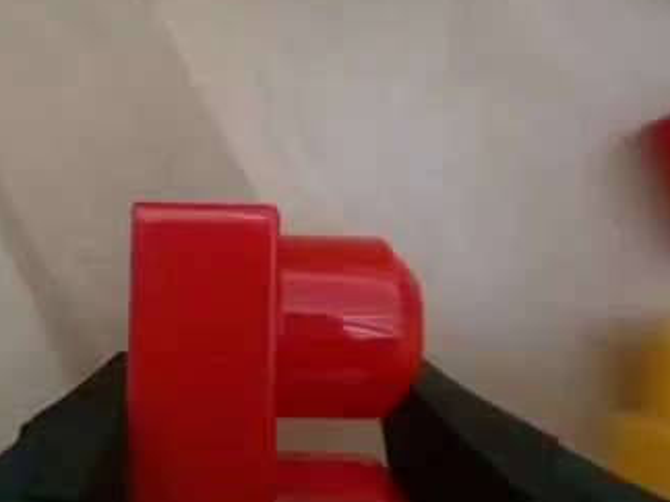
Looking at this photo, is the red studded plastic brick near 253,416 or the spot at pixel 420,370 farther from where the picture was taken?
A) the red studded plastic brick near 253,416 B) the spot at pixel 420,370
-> B) the spot at pixel 420,370
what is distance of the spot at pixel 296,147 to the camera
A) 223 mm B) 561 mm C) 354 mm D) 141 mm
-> D) 141 mm
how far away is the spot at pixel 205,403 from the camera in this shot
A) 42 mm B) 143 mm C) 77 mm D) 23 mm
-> C) 77 mm
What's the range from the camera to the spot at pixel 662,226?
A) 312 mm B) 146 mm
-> B) 146 mm
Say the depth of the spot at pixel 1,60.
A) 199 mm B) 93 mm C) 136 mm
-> C) 136 mm
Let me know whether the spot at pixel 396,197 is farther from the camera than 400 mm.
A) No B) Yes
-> A) No
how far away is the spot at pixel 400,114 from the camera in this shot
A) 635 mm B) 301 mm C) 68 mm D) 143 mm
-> D) 143 mm
